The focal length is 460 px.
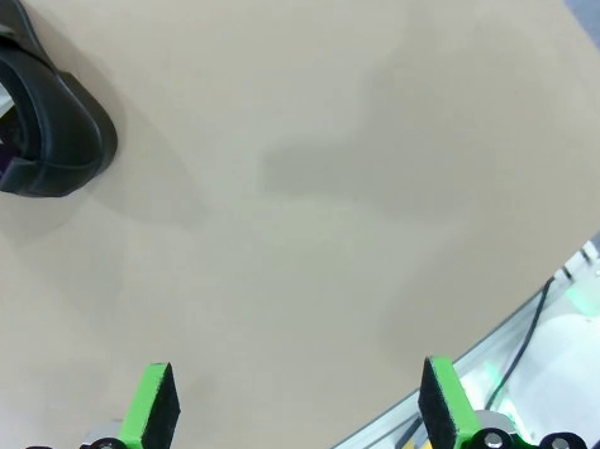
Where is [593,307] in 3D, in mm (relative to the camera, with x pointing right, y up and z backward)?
(337, -94, -448)

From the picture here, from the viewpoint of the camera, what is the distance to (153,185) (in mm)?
328

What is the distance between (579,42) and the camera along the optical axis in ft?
0.904

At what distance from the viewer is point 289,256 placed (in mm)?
336

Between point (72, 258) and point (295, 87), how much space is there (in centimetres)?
22.6

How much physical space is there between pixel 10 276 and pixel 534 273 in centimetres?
44.8

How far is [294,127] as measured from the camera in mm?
310

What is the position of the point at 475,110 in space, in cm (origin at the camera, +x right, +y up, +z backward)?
(12.2, 7.9, -29.7)

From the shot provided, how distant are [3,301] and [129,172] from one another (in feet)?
0.638

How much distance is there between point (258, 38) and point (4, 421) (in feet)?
1.586

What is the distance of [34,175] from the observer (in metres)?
0.249

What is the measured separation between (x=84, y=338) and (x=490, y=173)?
36.1cm

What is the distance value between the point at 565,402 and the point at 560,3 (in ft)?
1.179

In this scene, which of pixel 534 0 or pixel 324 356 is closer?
pixel 534 0

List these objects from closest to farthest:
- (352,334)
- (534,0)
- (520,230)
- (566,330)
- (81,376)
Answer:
(534,0), (520,230), (352,334), (81,376), (566,330)

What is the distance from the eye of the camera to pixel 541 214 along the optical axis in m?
0.313

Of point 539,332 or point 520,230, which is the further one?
point 539,332

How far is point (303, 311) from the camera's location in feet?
1.140

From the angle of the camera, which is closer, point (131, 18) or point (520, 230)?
point (131, 18)

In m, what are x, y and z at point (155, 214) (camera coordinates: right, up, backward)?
(-0.109, 0.008, -0.334)

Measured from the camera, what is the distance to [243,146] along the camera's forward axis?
31.6 cm

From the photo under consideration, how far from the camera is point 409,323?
0.344 metres

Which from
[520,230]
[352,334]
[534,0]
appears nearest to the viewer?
[534,0]
